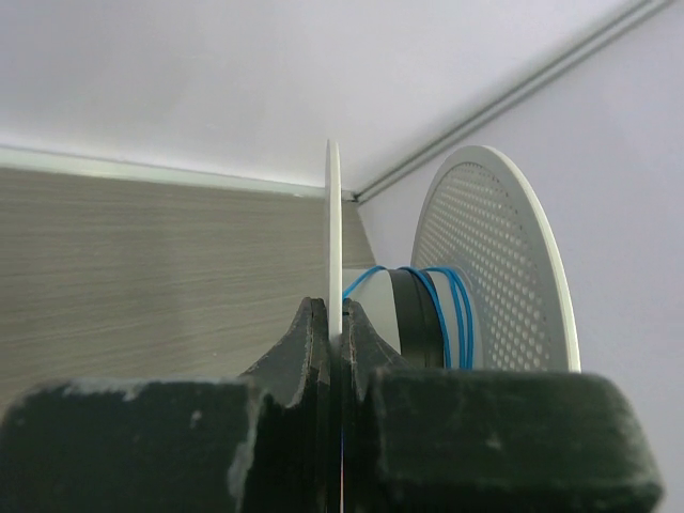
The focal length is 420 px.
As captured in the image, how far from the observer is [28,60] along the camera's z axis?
0.419 metres

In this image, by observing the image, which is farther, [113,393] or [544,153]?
[544,153]

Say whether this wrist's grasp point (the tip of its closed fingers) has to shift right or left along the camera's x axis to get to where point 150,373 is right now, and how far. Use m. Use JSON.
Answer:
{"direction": "left", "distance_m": 0.233}

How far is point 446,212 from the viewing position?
205 mm

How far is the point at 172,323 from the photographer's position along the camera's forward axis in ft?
1.818

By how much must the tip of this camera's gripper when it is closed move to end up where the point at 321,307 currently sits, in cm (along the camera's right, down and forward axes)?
(-0.4, -0.3, -1.5)

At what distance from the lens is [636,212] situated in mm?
649

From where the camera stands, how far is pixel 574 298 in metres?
0.710

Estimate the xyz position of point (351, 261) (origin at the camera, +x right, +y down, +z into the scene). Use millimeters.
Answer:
(16, 5, 868)

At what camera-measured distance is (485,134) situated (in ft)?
2.642

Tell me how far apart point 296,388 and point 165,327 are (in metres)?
0.526

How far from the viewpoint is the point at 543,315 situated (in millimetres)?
123

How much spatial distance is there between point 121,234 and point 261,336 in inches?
9.59

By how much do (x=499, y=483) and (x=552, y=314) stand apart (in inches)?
3.99

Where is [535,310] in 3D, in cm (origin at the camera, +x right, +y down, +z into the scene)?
(5.8, 1.6, 12.6)

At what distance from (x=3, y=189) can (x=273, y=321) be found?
383 mm

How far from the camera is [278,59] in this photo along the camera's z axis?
520mm

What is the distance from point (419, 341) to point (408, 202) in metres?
0.781

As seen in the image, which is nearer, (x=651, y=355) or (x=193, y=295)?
(x=193, y=295)

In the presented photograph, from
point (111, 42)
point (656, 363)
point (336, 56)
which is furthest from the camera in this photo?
point (656, 363)

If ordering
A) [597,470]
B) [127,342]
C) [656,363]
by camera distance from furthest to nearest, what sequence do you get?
[656,363], [127,342], [597,470]

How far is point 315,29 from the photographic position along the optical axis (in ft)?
1.621

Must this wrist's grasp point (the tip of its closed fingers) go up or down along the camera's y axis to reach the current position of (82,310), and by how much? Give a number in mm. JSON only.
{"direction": "down", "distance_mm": 42}

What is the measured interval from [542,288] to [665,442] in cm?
71.5

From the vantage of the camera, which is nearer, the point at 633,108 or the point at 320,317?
the point at 320,317

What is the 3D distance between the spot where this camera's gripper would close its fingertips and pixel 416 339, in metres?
0.040

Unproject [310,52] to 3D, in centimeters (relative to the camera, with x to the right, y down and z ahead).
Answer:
(-4.1, -26.0, 52.7)
